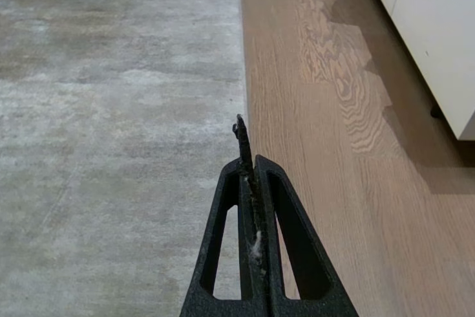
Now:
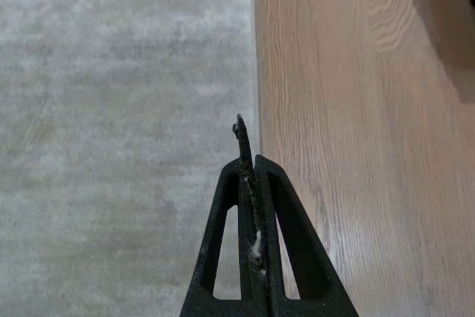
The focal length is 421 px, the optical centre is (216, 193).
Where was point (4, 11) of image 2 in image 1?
[34, 119]
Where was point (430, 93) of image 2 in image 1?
[404, 186]
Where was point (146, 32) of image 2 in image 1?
[155, 136]
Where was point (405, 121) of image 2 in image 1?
[384, 209]
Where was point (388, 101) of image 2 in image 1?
[367, 192]
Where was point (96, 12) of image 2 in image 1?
[113, 120]
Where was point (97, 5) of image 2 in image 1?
[114, 115]
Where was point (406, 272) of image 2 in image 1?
out of view
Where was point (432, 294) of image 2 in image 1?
out of view
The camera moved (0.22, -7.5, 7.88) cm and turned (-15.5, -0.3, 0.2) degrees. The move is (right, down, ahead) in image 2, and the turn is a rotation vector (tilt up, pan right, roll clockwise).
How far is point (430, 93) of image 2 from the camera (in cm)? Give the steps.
Same point in image 1: (404, 186)
Lens distortion: small
Corrected for the turn = (404, 186) rotated by (15.5, 0.3, -0.2) degrees = (415, 68)
Parallax in y = 68 - 93 = -25 px
Pixels from centre = 68 - 193 = -125 px
Depth = (focal length * move down - pixels from centre * move ahead) / parallax = (421 * (-7.5) - (-125) * 7.88) / (-25) = (-3157.5 - (-985)) / (-25) = -2172.5 / (-25) = 86.9 cm
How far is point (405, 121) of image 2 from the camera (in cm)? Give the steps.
Same point in image 1: (384, 209)
Lens distortion: small
Corrected for the turn = (384, 209) rotated by (15.5, 0.3, -0.2) degrees = (391, 93)
Parallax in y = 93 - 121 = -28 px
Pixels from centre = 93 - 193 = -100 px
Depth = (focal length * move down - pixels from centre * move ahead) / parallax = (421 * (-7.5) - (-100) * 7.88) / (-28) = (-3157.5 - (-788)) / (-28) = -2369.5 / (-28) = 84.6 cm
